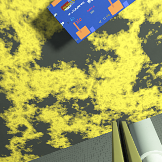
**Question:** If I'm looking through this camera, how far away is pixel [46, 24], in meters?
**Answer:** 0.320 m.

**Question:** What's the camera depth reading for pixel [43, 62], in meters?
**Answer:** 0.364 m.

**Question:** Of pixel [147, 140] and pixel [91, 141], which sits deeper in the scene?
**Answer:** Pixel [91, 141].

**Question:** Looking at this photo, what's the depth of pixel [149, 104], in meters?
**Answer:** 0.421 m.

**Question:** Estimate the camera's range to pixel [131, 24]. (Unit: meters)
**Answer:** 0.311 m.

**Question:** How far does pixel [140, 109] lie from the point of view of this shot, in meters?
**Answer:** 0.430 m.

